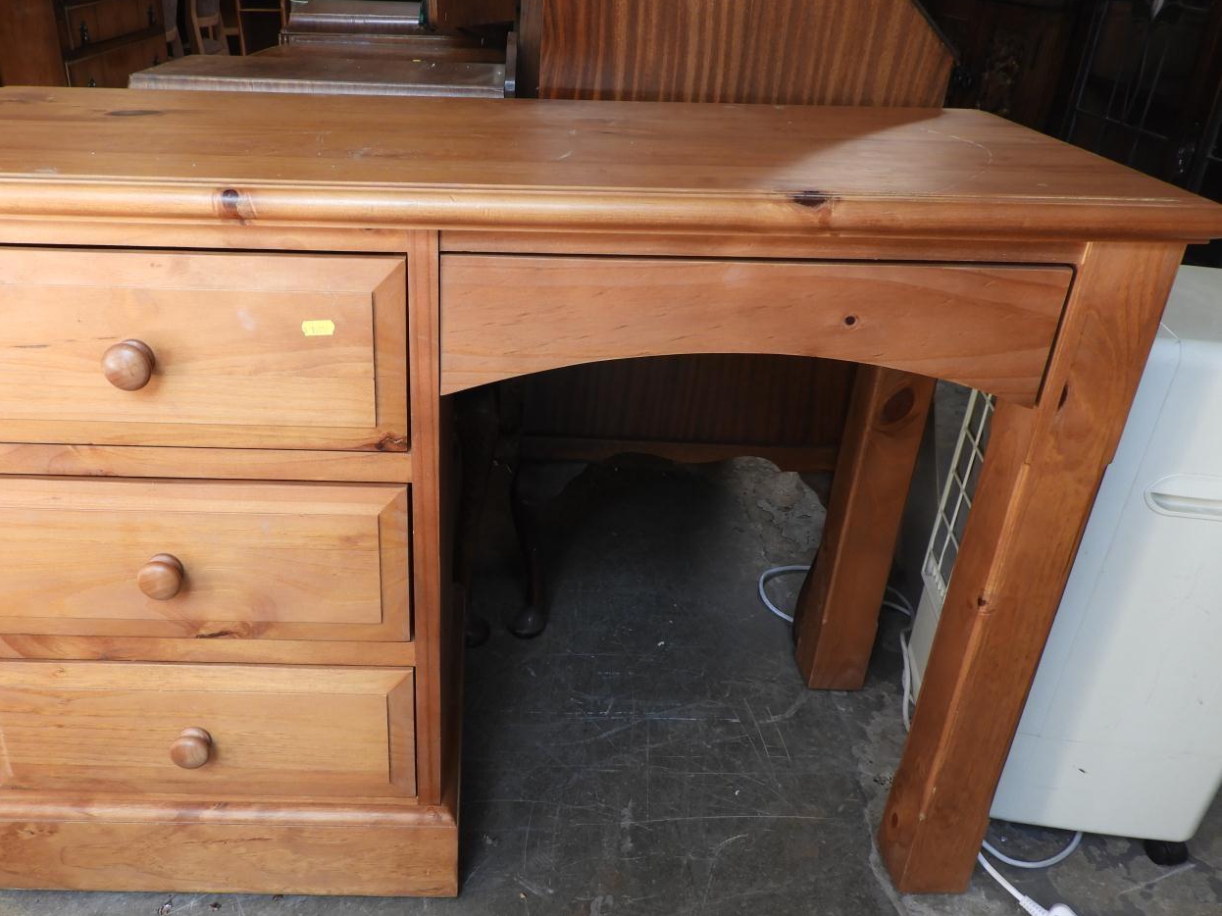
> The desk plinth base at column 206, row 846 is how far from the camera? A rough figure will do. Say it as you would aloud.
one hundred twenty-four centimetres
> In this picture, how far from the camera is the drawer front panel at column 750, row 316? A rough figure will do. Say it as you would aloud.
one hundred two centimetres
> What's the depth of the wooden desk leg at column 1016, row 566 in this frame? A rough figure will do. Say it as you would aloud.
one hundred fourteen centimetres
> Is the spot at pixel column 127, row 771 more distant from the camera than 200 centimetres? Yes or no?
no
> In this picture, how far from the camera is the top drawer at column 133, row 345? A rough figure will do. Say it as you would aloud.
one hundred one centimetres
> At what distance from the camera does the spot at pixel column 249, row 505 appear? A rough figure will do. Say it as you would aloud.
one hundred eight centimetres
> What's the spatial distance between the spot at pixel column 127, row 771 and the drawer front panel at column 750, row 316? A rough figure will do. Say it as you would aloud.
seventy-two centimetres
> Say which is nearer to the lens: the spot at pixel column 642, row 589 or the spot at pixel column 658, row 741.
the spot at pixel column 658, row 741
